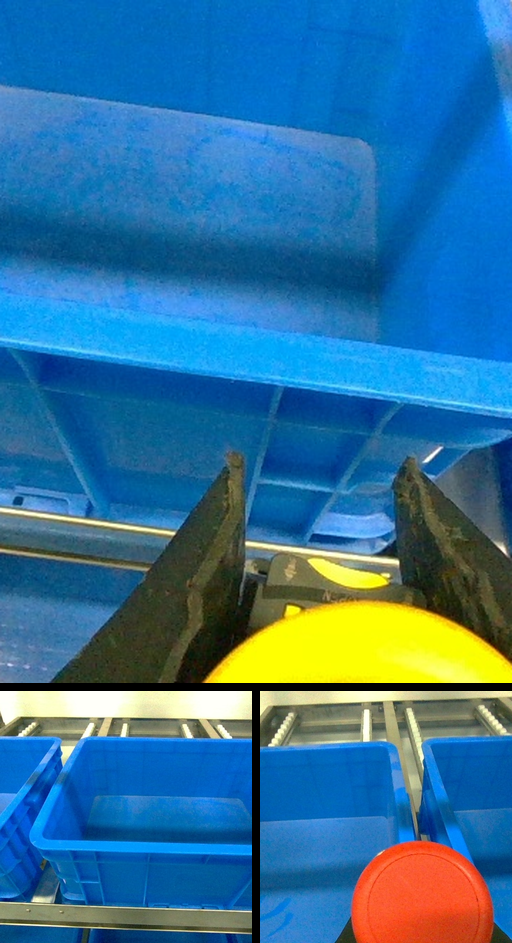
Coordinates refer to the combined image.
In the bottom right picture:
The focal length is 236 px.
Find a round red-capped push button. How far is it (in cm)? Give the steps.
Location: (422, 914)
Endpoints: (351, 905), (492, 905)
Size in the image = 492 − 351 = 141 px
Actual size ≈ 3.8 cm
Distance from the camera = focal length × actual size ÷ size in the image = 236 × 3.8 ÷ 141 = 6.4 cm
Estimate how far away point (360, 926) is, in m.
0.061
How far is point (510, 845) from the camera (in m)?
0.441
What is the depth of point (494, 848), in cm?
43.6
